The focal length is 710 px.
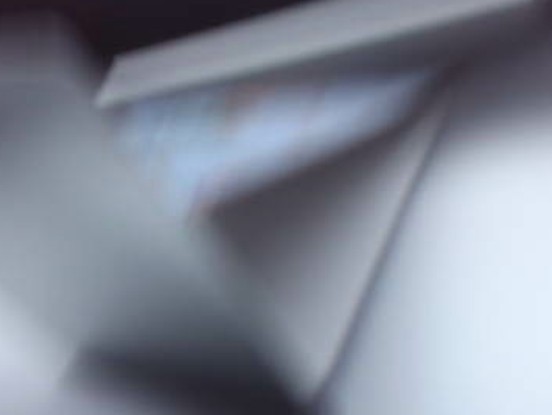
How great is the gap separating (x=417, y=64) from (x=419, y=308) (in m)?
0.159

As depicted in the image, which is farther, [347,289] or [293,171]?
[293,171]

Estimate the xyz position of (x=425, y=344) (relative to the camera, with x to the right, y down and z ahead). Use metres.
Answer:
(0.075, 0.069, 0.349)

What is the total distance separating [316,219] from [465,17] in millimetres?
159

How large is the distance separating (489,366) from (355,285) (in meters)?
0.078

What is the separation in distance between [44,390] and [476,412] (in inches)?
10.81

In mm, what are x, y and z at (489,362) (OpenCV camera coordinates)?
(101, 74, 329)

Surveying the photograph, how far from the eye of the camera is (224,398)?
0.388 m

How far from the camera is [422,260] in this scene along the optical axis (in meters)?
0.374

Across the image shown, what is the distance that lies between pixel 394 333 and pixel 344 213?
0.075 m

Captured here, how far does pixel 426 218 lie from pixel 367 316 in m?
0.064

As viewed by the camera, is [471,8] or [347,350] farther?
[471,8]

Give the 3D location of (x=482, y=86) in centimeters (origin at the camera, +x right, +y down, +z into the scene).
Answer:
(12.0, -7.0, 41.2)

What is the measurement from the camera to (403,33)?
0.452 meters

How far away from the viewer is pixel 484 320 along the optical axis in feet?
1.118

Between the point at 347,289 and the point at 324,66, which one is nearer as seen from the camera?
the point at 347,289

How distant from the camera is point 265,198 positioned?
1.429ft

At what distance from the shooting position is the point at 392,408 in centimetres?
33.9

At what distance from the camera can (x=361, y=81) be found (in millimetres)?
451

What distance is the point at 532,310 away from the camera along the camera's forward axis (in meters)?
0.332

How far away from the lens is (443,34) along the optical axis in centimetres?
43.9
